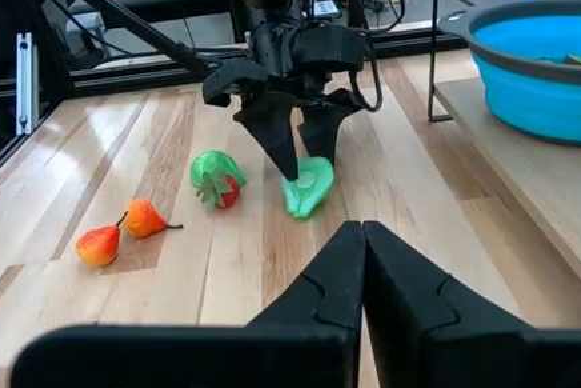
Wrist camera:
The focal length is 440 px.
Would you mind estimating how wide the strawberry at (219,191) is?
0.037 m.
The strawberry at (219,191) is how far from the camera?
0.400 m.
